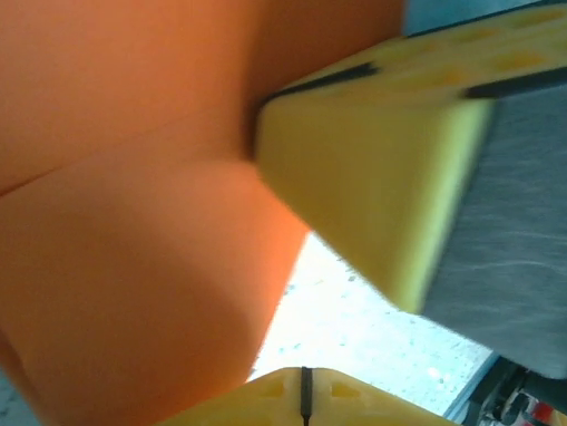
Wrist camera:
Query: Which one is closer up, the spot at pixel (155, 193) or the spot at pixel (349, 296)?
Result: spot at pixel (155, 193)
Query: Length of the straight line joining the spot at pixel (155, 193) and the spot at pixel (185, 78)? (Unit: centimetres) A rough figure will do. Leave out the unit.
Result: 2
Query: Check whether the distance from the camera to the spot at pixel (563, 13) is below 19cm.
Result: yes
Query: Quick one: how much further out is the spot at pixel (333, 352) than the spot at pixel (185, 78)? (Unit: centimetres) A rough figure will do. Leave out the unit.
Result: 7
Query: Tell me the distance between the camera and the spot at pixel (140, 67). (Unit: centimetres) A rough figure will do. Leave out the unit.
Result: 6
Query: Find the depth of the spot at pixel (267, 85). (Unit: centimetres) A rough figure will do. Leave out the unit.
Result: 8
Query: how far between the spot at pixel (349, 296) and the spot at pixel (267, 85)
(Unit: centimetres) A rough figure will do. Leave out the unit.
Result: 7
